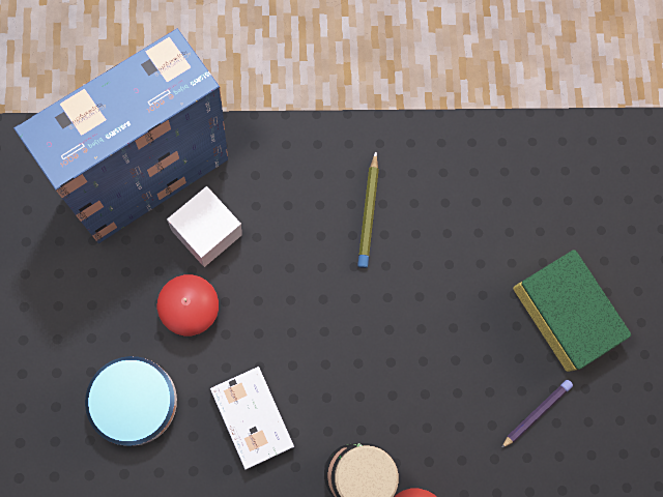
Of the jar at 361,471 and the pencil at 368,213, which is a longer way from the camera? the pencil
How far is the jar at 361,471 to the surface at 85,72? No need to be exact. 43 in
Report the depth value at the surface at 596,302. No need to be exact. 37 in
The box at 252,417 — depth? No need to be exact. 36 in
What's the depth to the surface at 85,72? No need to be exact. 66 in
